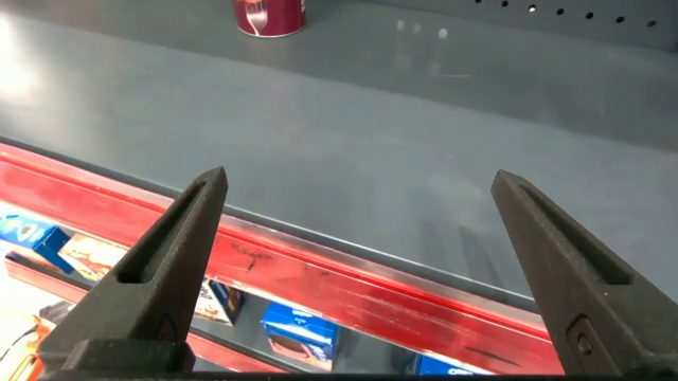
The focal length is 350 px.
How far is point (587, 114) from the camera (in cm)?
28.5
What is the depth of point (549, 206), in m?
0.101
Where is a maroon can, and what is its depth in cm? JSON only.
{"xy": [269, 17], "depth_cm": 34.2}
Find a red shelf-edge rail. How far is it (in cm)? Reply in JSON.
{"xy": [446, 323], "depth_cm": 18.7}
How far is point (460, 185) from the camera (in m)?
0.232
